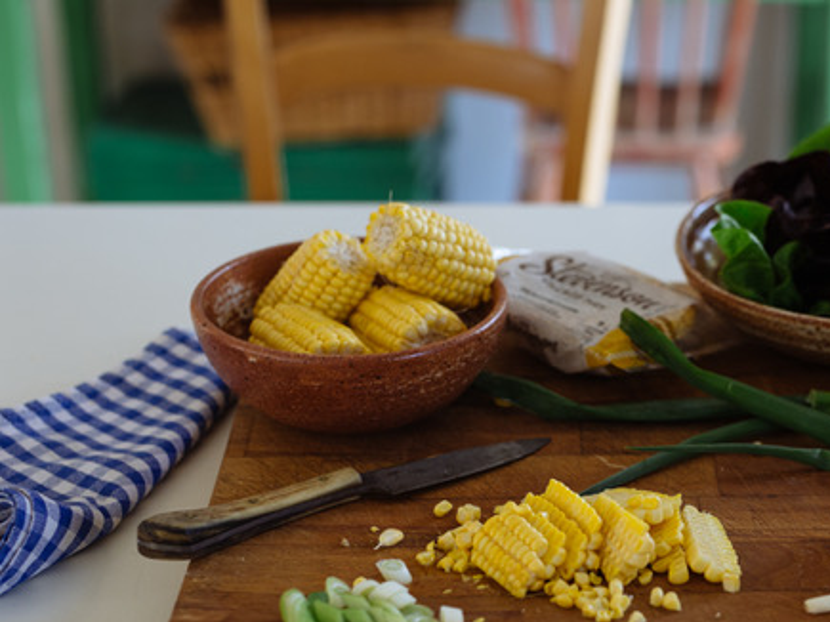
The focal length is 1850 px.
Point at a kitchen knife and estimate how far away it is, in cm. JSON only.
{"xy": [311, 500], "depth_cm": 92.4}
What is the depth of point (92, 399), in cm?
104.4
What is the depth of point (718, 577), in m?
0.89
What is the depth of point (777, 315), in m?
1.04
